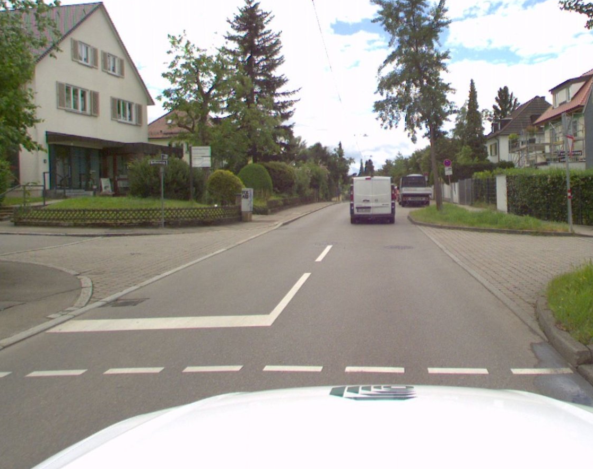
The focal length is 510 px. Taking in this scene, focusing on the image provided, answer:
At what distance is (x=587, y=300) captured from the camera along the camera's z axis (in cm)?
507

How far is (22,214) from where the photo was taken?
848 centimetres

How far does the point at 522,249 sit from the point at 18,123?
10.7 m

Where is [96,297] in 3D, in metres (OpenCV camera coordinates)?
(-2.79, 0.87, 8.02)

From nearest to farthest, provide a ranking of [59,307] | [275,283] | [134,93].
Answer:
[59,307], [275,283], [134,93]

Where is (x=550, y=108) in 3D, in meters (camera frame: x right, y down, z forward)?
(23.38, -11.28, 43.50)

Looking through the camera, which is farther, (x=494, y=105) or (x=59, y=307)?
(x=494, y=105)

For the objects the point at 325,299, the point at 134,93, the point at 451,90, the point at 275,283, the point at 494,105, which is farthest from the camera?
the point at 494,105

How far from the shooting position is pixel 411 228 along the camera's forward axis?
17675mm

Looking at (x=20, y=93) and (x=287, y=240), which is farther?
(x=287, y=240)

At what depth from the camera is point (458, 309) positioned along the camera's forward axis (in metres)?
6.18

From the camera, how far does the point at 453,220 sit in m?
17.6

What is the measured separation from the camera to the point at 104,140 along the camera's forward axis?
29.3 m

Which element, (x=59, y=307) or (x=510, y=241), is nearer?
(x=59, y=307)

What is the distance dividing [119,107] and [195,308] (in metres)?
29.6

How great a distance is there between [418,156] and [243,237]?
45.1 metres

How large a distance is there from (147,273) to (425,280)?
5212 mm

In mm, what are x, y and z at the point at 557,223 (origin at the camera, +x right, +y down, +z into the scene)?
(8367, -320, 15405)

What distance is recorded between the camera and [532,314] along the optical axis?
5718mm

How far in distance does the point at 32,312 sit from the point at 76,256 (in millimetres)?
5855

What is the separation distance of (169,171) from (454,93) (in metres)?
12.8

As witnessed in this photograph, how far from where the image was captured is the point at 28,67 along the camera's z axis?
356 inches

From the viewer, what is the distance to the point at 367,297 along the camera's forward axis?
6997 millimetres
